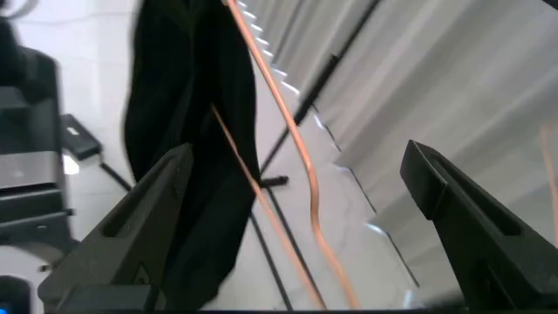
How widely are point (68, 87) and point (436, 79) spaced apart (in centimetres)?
168.4

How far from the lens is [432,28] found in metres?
1.267

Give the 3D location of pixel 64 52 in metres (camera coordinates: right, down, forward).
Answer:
(-1.064, -0.523, 1.397)

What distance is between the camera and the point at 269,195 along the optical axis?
138.9cm

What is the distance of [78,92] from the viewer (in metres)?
1.290

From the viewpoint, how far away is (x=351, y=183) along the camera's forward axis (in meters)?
1.691

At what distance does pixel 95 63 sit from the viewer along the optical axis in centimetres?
143.9

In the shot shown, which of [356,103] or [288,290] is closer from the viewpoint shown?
[288,290]

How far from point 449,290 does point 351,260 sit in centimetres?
42.6

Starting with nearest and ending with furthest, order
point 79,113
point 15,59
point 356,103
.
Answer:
1. point 15,59
2. point 79,113
3. point 356,103

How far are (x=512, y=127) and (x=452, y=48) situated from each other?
413mm

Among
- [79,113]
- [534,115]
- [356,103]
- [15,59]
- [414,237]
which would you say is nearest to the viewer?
[15,59]

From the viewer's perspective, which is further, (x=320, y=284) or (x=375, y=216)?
(x=375, y=216)

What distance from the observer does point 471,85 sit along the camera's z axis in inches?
45.41

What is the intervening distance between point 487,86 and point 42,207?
4.569 feet

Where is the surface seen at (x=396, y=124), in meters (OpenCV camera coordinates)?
(0.626, -0.173, 1.478)

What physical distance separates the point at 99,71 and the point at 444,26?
163.9 centimetres

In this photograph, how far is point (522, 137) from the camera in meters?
1.020

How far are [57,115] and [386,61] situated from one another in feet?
4.903

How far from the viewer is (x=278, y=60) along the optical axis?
2.078m

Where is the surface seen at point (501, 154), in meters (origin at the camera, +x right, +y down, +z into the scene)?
(0.872, -0.009, 1.081)

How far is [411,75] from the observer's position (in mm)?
1352
